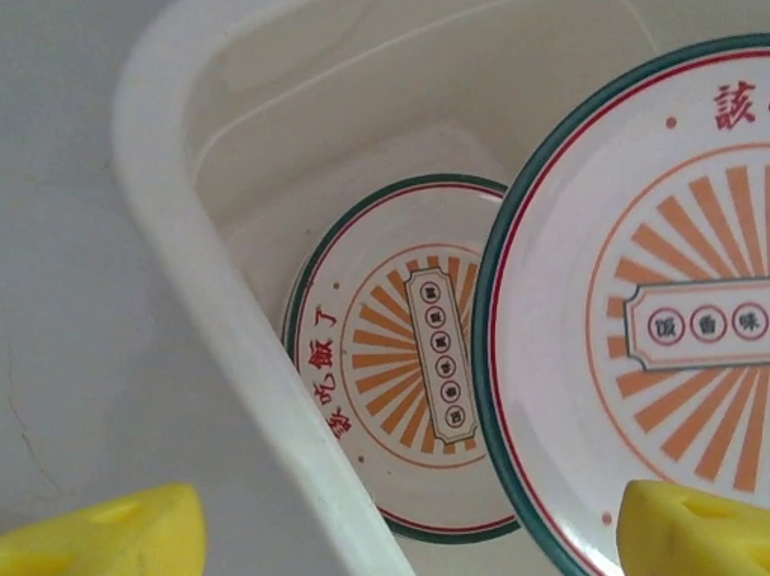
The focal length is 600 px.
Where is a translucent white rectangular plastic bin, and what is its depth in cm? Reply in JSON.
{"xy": [358, 62], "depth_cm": 20.7}
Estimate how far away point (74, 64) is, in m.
0.282
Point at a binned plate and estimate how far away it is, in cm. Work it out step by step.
Position in the image: (378, 314)
Opposite edges: (390, 186), (404, 534)
Size in the image = sqrt((404 - 390)^2 + (534 - 186)^2) = 348 px
Real size: about 16.4 cm
Depth = focal length * real size / size in the image = 600 * 16.4 / 348 = 28.3 cm
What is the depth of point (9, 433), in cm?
25.4
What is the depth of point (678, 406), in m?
0.174
